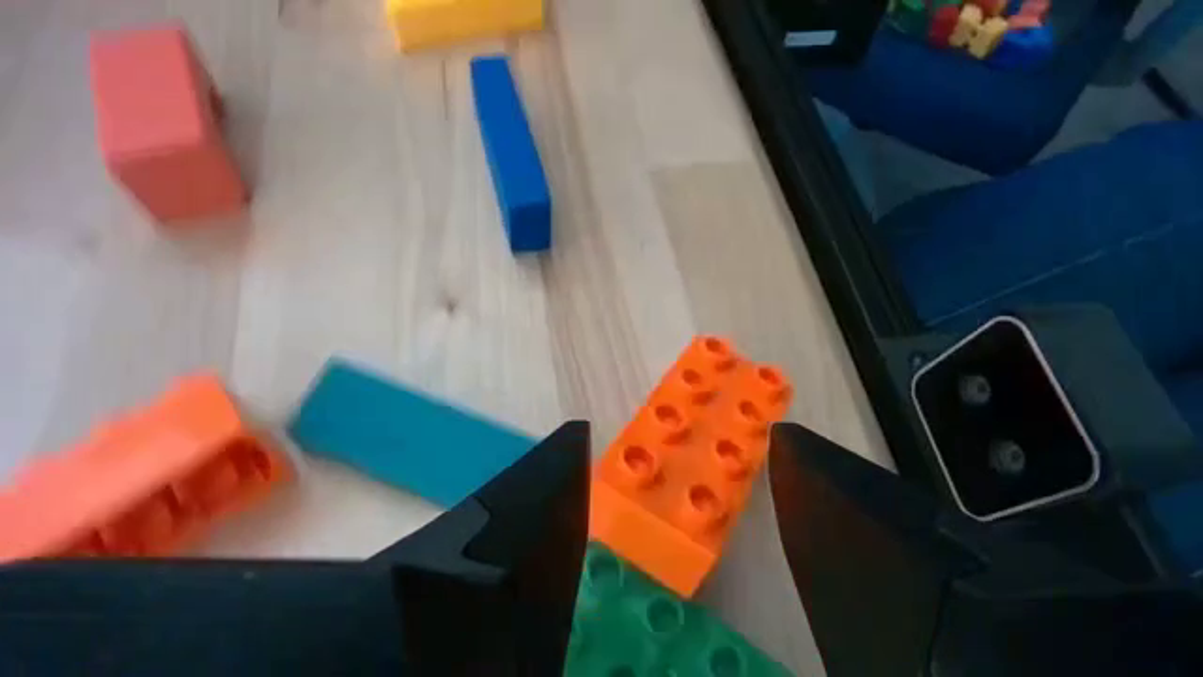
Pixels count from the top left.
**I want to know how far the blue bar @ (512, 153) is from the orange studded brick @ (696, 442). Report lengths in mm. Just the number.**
114

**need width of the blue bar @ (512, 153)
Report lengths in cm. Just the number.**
1.6

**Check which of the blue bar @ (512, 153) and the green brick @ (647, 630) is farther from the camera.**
blue bar

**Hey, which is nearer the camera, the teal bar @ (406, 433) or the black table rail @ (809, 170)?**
teal bar

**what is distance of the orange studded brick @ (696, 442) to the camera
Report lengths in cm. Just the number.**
14.2

